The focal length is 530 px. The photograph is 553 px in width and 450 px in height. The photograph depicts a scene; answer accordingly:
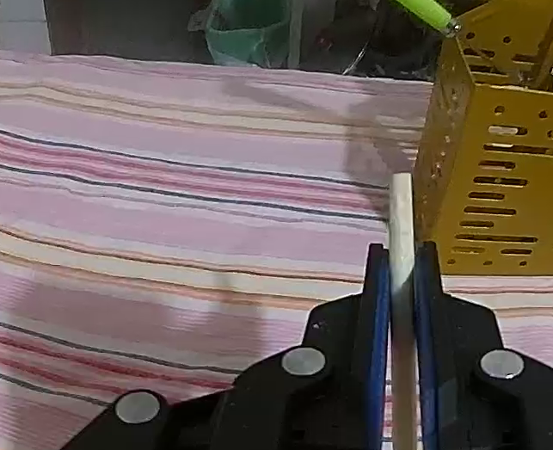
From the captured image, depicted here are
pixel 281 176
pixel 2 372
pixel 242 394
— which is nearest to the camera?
pixel 242 394

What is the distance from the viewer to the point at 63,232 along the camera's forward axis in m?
0.310

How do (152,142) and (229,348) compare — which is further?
(152,142)

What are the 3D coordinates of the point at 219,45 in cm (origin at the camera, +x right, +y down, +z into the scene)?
(-14.6, -42.0, 121.9)

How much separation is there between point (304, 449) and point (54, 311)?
240 mm

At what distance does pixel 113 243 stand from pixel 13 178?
3.91 inches

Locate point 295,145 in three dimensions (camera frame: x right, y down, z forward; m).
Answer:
(0.013, -0.056, 0.372)

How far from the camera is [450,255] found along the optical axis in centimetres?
28.9

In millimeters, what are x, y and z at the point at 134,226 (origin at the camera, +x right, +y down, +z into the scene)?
(-86, 3, 316)

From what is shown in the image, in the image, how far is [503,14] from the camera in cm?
25.5

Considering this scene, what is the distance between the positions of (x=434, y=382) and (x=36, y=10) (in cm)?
187.2

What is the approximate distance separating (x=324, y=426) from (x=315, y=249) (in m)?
0.240

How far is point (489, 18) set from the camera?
258 mm

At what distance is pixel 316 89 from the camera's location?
42.0 cm

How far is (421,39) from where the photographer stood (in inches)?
50.16

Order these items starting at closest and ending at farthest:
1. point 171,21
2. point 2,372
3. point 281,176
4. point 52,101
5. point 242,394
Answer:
point 242,394 < point 2,372 < point 281,176 < point 52,101 < point 171,21

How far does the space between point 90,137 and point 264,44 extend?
0.887 m

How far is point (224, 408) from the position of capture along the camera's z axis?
0.231 ft

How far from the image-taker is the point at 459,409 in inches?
2.72

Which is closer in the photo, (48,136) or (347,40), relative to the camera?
(48,136)

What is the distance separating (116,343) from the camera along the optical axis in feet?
0.862

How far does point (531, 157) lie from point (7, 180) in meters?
0.327

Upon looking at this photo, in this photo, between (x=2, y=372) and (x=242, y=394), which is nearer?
(x=242, y=394)
